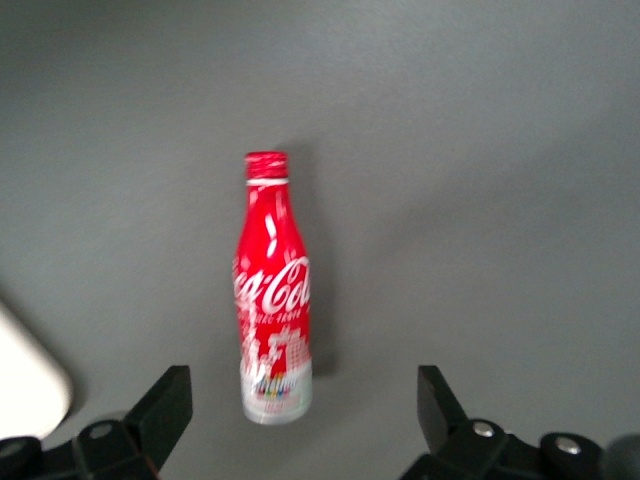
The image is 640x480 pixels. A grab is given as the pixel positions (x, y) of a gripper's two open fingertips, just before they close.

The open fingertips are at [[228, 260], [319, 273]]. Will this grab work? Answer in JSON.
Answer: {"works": true}

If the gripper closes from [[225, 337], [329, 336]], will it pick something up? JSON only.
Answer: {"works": true}

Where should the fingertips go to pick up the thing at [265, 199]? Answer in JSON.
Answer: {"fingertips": [[223, 285], [325, 282]]}

